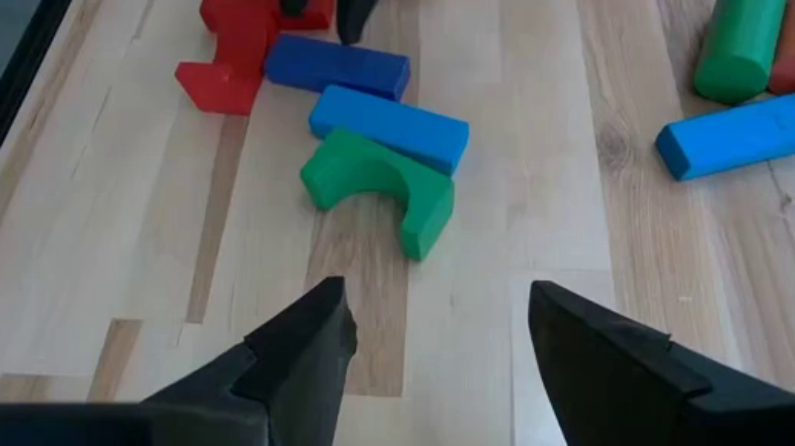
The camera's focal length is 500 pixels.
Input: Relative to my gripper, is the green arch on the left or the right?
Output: Left.
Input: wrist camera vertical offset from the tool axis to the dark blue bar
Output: 3.7 centimeters up.
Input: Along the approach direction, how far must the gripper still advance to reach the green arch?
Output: 12.3 centimeters.
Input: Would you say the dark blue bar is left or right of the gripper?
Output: Left.
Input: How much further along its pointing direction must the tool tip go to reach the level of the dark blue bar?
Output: 17.5 centimeters.
